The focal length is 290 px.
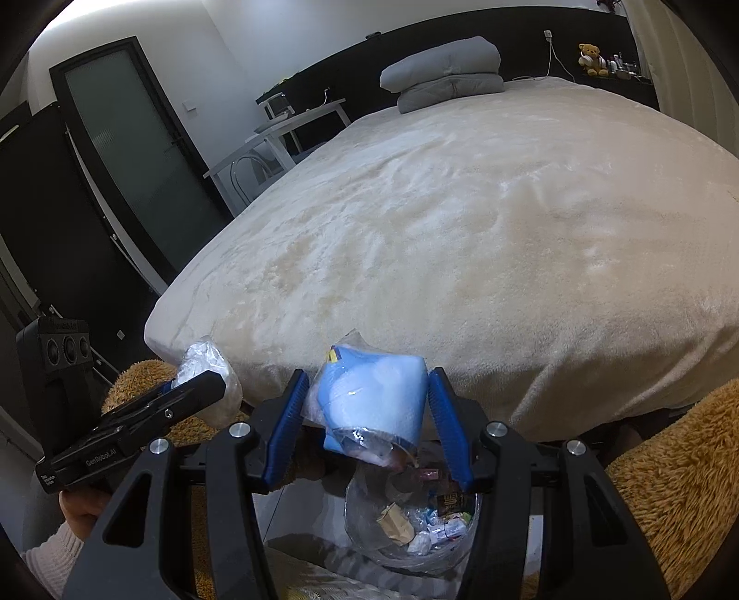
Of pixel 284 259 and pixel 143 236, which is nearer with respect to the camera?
pixel 284 259

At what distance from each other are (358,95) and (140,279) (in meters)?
1.834

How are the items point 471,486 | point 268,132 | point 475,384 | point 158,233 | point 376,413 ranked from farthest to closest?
point 158,233, point 268,132, point 475,384, point 376,413, point 471,486

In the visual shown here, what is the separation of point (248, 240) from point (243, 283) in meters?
0.151

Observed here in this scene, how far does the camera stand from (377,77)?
150.7 centimetres

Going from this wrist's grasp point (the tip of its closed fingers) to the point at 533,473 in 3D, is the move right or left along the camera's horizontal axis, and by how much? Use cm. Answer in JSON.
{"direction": "right", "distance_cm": 4.6}

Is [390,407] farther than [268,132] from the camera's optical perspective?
No

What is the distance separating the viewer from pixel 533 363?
0.186m

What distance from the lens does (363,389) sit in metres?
0.102

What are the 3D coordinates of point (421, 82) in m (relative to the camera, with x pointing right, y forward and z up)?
(0.297, 1.146, 1.199)

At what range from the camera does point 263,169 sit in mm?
1763

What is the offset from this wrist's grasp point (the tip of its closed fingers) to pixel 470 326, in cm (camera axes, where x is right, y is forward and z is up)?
(8.2, 8.5, 2.1)

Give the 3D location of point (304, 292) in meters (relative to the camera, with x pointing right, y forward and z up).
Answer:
(-0.073, 0.332, 0.017)

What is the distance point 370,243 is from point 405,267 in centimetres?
6.9

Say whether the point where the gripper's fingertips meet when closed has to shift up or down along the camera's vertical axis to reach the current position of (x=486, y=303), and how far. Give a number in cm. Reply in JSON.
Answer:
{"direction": "up", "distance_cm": 3.9}

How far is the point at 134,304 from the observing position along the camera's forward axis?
0.986 m

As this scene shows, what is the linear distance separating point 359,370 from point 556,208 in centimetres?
26.3

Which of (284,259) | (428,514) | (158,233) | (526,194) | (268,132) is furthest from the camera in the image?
(158,233)

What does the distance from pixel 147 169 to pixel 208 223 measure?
55.4 cm

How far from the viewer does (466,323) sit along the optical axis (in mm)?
217

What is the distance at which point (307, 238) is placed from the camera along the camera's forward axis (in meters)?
0.406

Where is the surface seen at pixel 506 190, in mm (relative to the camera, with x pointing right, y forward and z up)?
(165, 284, 136)

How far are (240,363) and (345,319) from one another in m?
0.161

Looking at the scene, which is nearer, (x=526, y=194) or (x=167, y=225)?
(x=526, y=194)

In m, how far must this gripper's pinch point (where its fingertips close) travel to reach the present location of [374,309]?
0.146

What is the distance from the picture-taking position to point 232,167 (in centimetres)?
147.5

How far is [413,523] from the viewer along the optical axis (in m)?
0.450
